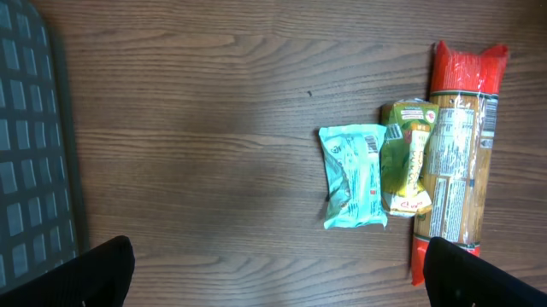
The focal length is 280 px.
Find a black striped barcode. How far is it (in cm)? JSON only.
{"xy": [489, 128], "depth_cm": 32.6}
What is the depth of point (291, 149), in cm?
35.7
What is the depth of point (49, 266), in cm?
26.8
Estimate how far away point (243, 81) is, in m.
0.35
